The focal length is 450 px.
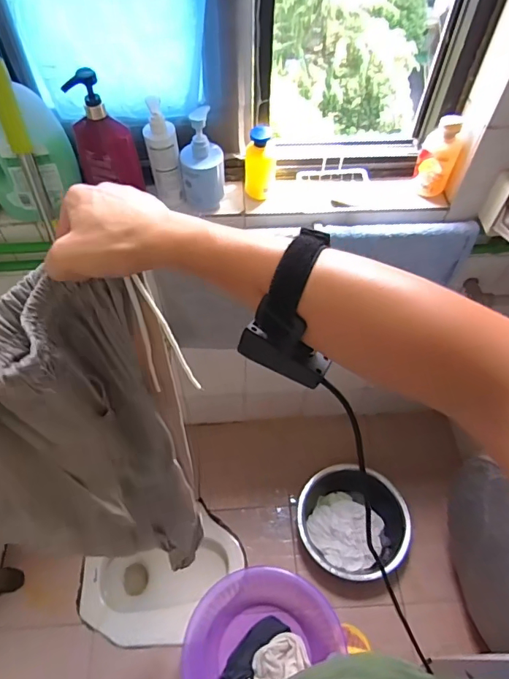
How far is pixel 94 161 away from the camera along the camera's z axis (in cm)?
75.7

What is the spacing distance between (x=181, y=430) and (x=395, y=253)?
0.560m

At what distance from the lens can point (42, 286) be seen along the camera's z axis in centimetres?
36.0

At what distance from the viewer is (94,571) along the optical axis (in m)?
1.358

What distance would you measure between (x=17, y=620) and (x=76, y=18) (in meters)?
1.489

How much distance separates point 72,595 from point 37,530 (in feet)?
3.741

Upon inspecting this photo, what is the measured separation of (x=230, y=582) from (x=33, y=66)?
1306mm

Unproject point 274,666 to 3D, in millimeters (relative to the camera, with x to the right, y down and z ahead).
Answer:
(53, 850, 1167)

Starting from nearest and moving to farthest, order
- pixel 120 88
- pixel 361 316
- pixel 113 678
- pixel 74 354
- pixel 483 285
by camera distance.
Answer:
pixel 361 316
pixel 74 354
pixel 120 88
pixel 483 285
pixel 113 678

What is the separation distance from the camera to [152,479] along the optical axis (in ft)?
2.002

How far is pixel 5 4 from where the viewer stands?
26.30 inches

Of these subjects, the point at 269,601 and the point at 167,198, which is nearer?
the point at 167,198

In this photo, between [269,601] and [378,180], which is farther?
[269,601]

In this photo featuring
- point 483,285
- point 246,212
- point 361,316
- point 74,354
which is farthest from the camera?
point 483,285

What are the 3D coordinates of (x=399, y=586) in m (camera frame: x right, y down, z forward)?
(0.438, 0.746, 1.365)

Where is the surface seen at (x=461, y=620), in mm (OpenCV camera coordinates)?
(587, 800, 1288)

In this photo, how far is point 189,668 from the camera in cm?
113.2

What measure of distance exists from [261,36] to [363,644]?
4.749 ft

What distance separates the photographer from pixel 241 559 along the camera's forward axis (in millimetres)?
1422

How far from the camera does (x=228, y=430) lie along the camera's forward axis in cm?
155.1

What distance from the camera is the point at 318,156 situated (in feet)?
2.871

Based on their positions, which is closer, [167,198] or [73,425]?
[73,425]

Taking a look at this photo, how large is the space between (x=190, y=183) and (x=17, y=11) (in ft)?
1.138
